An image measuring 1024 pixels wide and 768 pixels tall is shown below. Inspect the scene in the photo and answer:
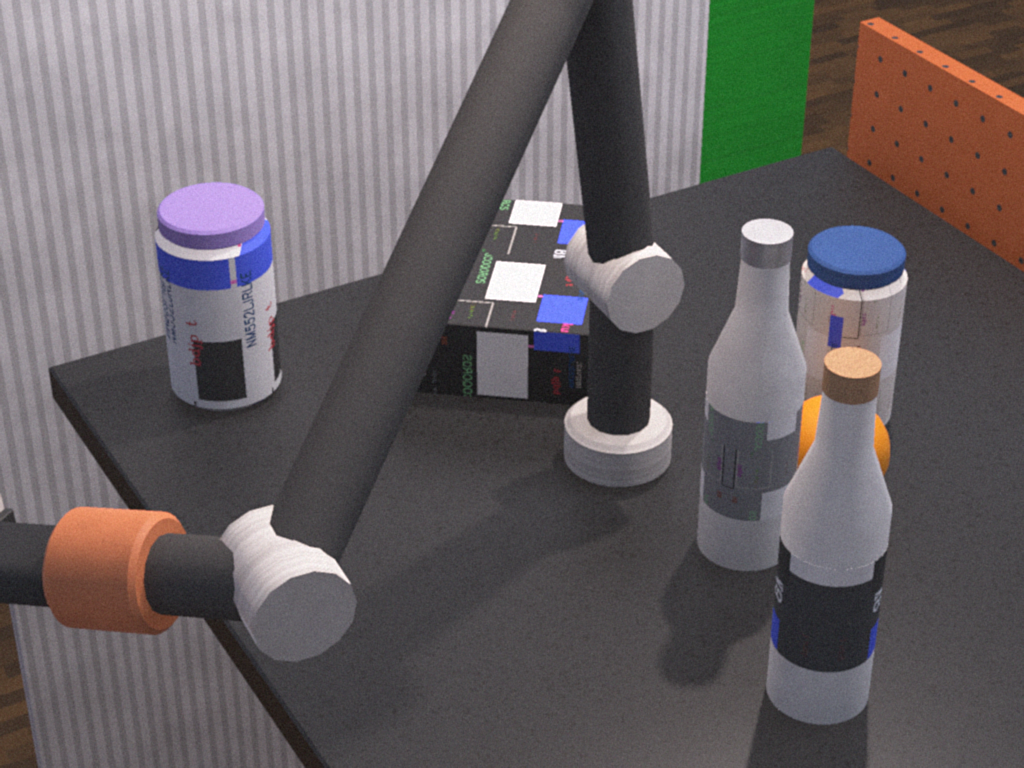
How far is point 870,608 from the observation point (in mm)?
1140

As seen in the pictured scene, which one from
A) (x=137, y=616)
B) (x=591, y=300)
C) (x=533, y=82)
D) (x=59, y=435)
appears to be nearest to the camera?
(x=137, y=616)

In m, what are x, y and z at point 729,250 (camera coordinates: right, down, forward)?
(0.175, -0.108, 1.637)

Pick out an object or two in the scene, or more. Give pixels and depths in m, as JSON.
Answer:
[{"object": "bottle", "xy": [832, 554], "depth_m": 1.109}]

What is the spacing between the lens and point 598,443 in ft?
4.439

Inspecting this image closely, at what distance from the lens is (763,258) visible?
1186 millimetres

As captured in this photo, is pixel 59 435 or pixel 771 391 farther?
pixel 59 435

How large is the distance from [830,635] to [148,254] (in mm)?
817

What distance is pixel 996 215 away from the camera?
166.2 cm

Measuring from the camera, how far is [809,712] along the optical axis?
1.174 meters

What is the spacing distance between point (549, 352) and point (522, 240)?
0.131 m

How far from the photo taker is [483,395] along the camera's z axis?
57.41 inches

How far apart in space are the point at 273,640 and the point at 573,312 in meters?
0.485

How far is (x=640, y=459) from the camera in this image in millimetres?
1355

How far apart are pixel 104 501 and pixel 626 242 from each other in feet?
2.458

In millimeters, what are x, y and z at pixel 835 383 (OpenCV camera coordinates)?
(170, 0, 1069)

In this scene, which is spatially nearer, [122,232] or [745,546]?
[745,546]

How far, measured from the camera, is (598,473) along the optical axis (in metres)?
1.362
